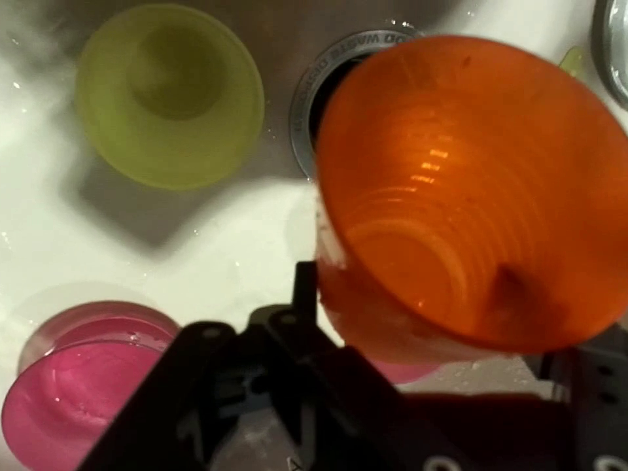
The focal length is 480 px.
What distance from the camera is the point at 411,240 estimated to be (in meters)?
0.177

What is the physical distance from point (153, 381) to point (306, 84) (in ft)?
0.747

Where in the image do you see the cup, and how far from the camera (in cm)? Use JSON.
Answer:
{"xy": [485, 163], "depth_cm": 13.6}

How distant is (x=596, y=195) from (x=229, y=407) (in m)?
0.100

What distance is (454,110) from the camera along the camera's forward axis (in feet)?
0.406

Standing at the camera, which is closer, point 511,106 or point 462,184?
point 511,106

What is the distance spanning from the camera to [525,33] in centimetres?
30.4

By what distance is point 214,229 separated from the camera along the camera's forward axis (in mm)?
324

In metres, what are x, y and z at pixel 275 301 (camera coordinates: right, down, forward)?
(-0.028, 0.049, 0.358)

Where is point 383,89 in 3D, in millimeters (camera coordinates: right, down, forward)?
(17, -35, 114)

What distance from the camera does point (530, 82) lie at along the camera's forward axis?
110mm

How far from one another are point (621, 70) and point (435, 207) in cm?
24.4

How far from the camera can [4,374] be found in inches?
13.48

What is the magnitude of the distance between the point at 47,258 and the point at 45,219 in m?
0.028

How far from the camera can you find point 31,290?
319 mm

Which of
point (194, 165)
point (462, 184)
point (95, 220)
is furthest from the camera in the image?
point (95, 220)

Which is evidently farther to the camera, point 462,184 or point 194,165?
point 194,165

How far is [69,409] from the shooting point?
0.335 meters
